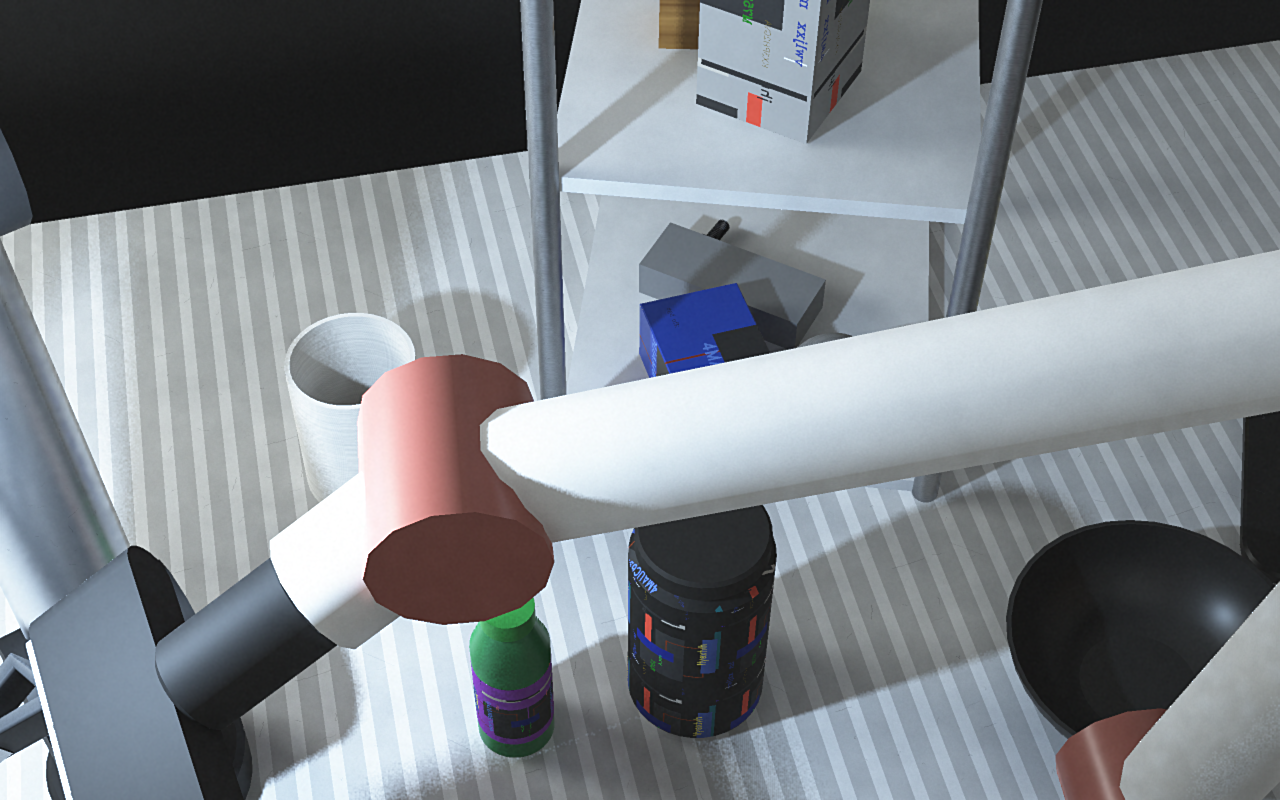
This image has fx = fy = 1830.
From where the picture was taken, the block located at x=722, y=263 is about one thousand two hundred sixty-one millimetres away.
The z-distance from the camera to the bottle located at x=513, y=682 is nine hundred ninety-two millimetres.
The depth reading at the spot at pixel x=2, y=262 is eight hundred twenty millimetres.
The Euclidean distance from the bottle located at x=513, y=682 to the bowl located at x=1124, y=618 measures three hundred eighty-two millimetres.
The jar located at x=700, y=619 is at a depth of nine hundred sixty-three millimetres.
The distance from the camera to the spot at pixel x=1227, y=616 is one thousand ninety-four millimetres.
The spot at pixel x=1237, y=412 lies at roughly six hundred thirty-three millimetres from the camera.
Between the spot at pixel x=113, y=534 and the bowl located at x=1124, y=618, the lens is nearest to the spot at pixel x=113, y=534.
